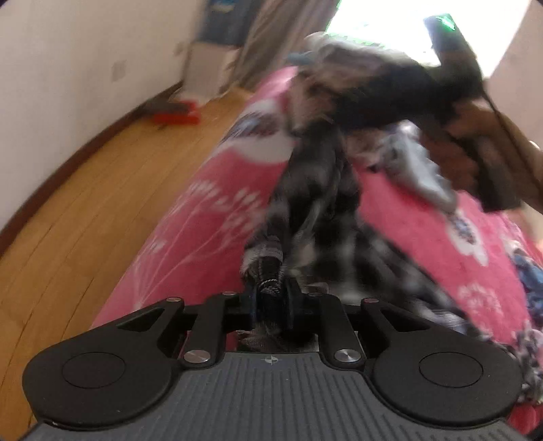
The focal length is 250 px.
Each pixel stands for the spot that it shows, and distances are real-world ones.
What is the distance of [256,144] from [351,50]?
21.1 centimetres

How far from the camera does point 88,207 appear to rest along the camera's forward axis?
69.0 centimetres

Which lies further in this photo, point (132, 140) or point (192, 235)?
point (132, 140)

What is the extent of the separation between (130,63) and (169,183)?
565 mm

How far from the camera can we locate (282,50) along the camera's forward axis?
1345mm

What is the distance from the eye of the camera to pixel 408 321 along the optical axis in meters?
0.074

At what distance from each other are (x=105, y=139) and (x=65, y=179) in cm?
26.4

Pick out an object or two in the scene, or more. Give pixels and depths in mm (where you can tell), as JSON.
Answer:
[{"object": "pink flowered bed cover", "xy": [210, 210], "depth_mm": 282}, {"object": "black-and-white plaid garment", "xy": [315, 203]}]

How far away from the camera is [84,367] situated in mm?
45

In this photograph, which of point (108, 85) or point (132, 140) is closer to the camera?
point (108, 85)

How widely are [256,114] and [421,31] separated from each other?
3.246 m

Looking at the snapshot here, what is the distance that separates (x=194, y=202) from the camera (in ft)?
0.953

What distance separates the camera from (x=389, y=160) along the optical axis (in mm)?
509

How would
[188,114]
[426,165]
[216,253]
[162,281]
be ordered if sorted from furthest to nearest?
[188,114]
[426,165]
[216,253]
[162,281]

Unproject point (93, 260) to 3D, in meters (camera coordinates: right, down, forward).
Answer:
(-0.524, 0.110, 0.603)

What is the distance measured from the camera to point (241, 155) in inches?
14.56

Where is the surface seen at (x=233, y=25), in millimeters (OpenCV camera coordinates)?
(-221, -1114, 1110)

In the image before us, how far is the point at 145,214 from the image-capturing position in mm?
767
